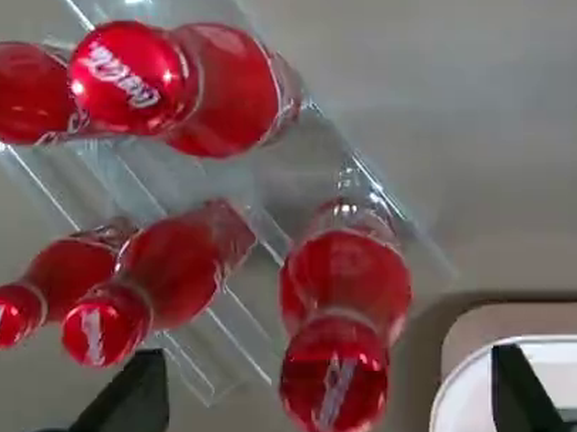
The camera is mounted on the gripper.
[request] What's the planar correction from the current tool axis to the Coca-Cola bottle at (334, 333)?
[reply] 1mm to the right / 11mm up
